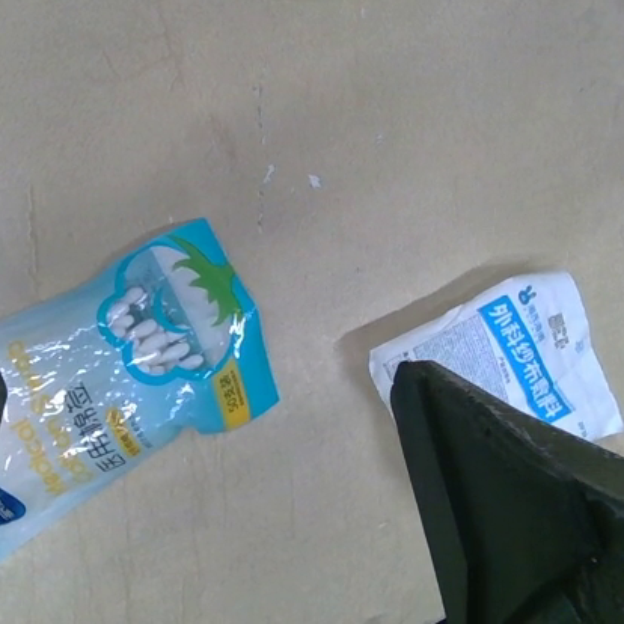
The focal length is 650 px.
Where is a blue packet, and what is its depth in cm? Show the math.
Position in the image: (130, 360)
Edge pixels: (7, 317), (94, 491)
Apparent span = √((94 − 7)² + (491 − 317)²) = 195 px
Real span ≈ 8.1 cm
Distance from the camera = focal length × real span ÷ apparent span = 650 × 8.1 ÷ 195 = 27.0 cm
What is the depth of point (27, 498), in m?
0.261
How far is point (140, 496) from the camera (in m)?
0.285
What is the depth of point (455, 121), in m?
0.311
